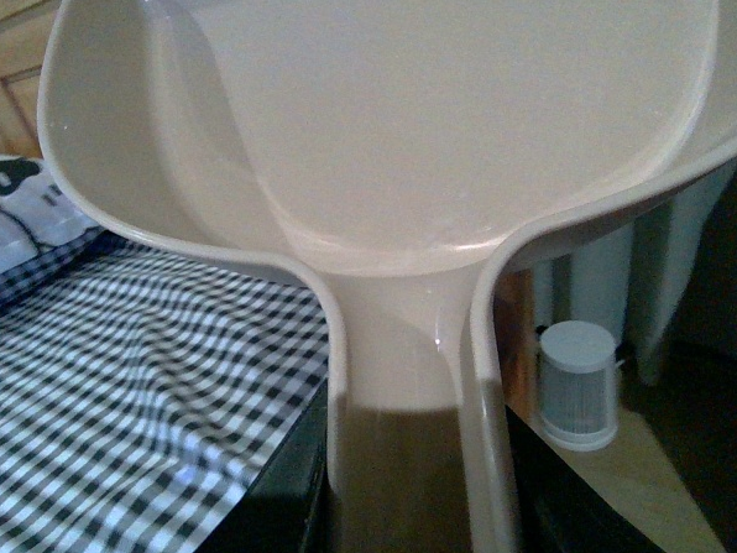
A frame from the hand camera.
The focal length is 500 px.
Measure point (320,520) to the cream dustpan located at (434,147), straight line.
~5.3 in.

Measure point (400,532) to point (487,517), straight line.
~0.6 in.

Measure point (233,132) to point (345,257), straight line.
~3.0 in.

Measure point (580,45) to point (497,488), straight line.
~6.0 in.

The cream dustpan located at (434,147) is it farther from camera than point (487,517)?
Yes.

